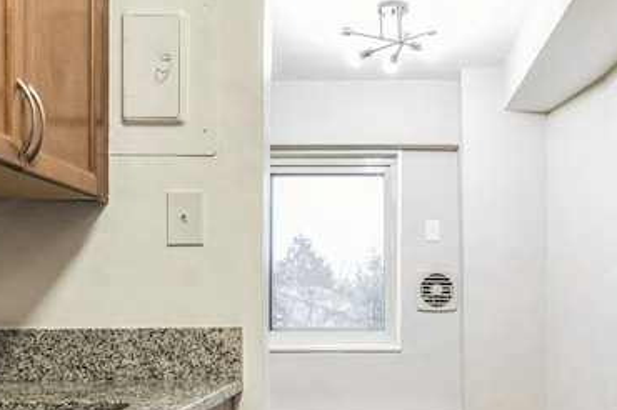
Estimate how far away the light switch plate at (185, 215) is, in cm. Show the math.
Edge pixels: (185, 190), (185, 246)
True size ≈ 13.5 cm
Apparent size = 246 - 190 = 56 px
Focal length ≈ 710 px
Distance = focal length · true size / apparent size = 710 · 13.5 / 56 = 171.2 cm
